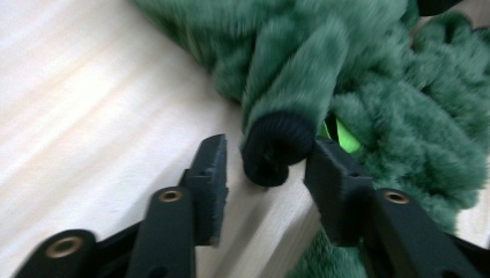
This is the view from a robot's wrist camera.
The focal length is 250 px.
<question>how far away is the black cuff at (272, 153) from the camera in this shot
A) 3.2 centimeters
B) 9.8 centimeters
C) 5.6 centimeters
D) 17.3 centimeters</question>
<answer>B) 9.8 centimeters</answer>
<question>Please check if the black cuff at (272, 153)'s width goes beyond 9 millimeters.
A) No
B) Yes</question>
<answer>B) Yes</answer>
